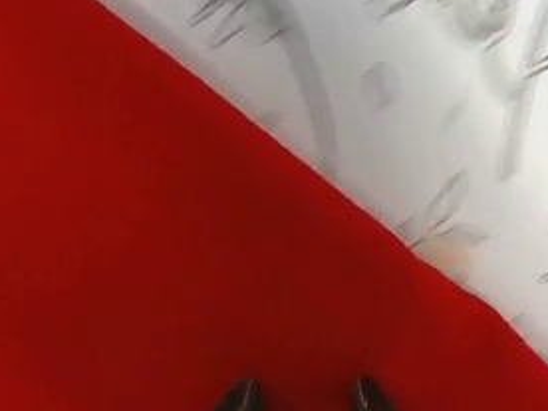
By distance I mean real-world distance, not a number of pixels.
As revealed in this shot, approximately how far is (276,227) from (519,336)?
0.05m

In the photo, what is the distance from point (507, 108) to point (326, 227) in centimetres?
3.8

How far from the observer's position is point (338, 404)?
148mm

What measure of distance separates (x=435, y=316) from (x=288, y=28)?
5.7cm

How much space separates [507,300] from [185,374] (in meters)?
0.06

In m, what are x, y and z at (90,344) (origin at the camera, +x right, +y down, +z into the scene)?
(-0.033, 0.025, 0.140)

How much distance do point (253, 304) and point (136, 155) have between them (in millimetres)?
33

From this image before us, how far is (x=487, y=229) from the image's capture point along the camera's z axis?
0.472ft

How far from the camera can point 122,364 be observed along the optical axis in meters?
0.14

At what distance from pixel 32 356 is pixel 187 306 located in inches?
1.16

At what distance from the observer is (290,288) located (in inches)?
5.50

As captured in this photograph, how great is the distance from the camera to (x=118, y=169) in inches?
5.18

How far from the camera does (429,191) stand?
14.1 centimetres

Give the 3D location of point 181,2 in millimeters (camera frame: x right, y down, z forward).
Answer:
(-15, -32, 129)

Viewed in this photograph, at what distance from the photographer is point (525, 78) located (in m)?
0.14

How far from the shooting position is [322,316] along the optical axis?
0.14 m

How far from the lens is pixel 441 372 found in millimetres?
146

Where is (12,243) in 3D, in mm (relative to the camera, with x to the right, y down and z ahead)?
(-44, 7, 134)
